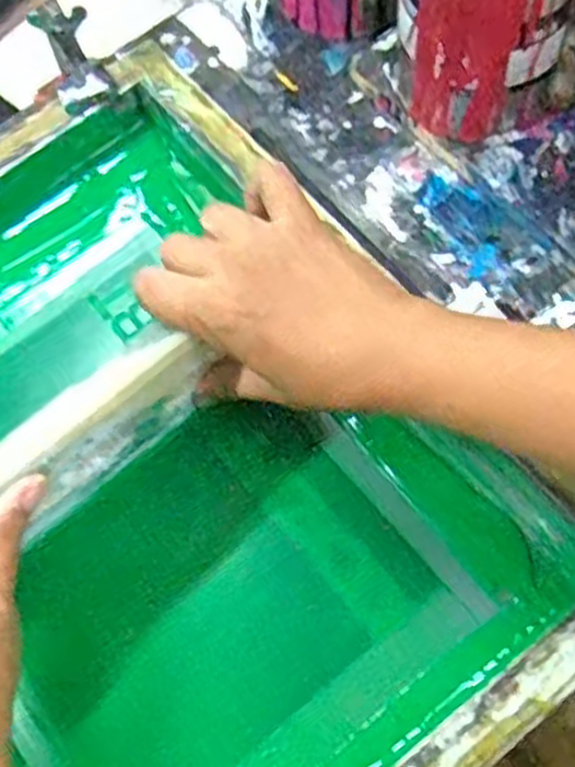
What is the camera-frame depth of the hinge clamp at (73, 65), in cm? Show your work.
Edge pixels: (44, 6), (88, 110)
Actual size parallel to the image plane ≈ 7.5 cm
Apparent size = √((88 − 44)² + (110 − 6)²) = 113 px
Focal length ≈ 820 px
Depth = focal length × actual size / apparent size = 820 × 7.5 / 113 = 54.4 cm
